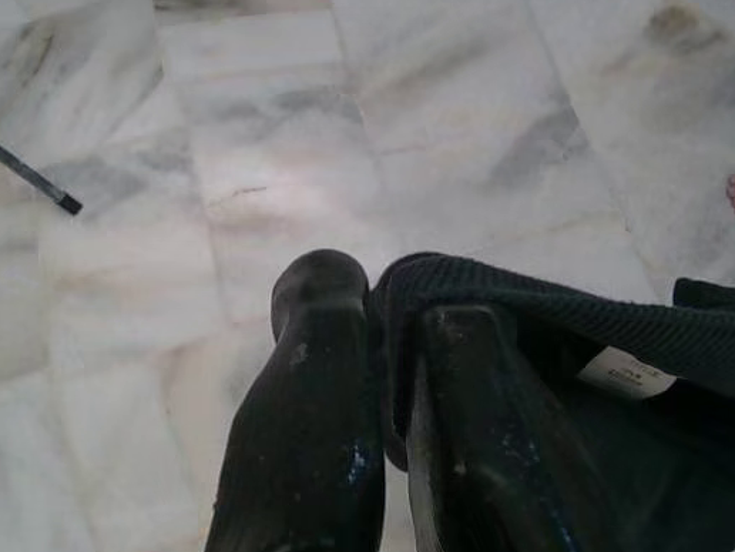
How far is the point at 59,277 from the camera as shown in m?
0.840

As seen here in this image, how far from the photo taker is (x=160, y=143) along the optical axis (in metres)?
0.885

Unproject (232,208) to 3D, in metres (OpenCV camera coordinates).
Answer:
(-0.203, -0.101, 0.858)

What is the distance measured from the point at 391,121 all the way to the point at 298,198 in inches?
7.34

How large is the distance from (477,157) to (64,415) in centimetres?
70.1

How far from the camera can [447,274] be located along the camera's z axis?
0.086m

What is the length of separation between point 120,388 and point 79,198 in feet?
0.990

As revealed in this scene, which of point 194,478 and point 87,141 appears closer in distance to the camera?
point 194,478

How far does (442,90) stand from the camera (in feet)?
2.935

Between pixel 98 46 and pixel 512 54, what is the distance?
679mm

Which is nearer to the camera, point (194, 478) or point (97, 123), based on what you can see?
point (194, 478)

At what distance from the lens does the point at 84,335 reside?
0.820 meters

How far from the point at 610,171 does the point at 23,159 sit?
35.66 inches

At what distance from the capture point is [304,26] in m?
0.927

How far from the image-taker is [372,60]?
0.910 meters

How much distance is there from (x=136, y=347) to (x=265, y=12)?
57.6 centimetres

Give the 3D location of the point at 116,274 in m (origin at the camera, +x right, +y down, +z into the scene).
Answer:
(-0.373, -0.002, 0.839)

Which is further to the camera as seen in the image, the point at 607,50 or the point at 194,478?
the point at 607,50

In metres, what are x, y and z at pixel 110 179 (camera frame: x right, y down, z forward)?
(-0.400, -0.150, 0.874)

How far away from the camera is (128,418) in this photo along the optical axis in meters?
0.792

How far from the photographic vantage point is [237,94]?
0.901 metres
